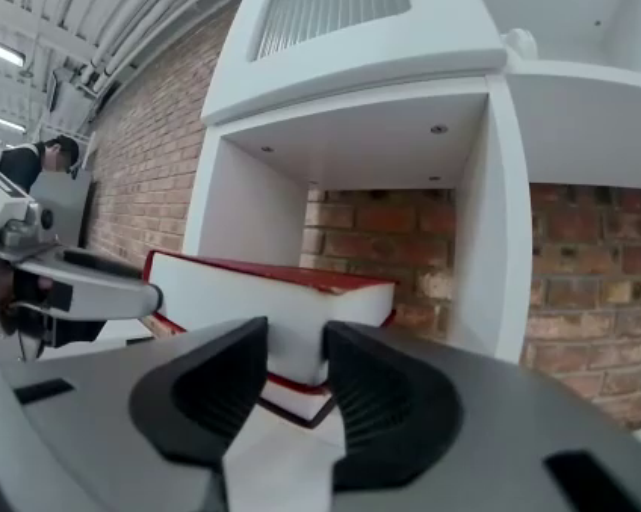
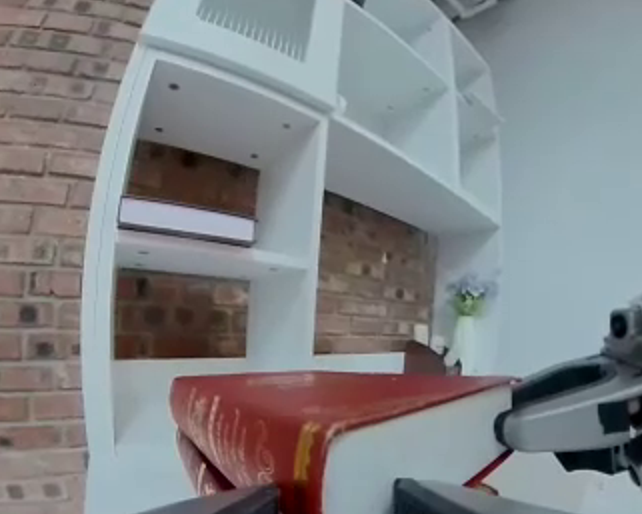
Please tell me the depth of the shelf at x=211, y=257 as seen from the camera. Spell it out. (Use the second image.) thirty-nine centimetres
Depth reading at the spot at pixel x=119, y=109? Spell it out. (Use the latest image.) thirty-two centimetres
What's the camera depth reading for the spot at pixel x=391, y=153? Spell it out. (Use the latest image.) sixty centimetres
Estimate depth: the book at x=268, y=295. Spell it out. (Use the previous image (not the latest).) eleven centimetres
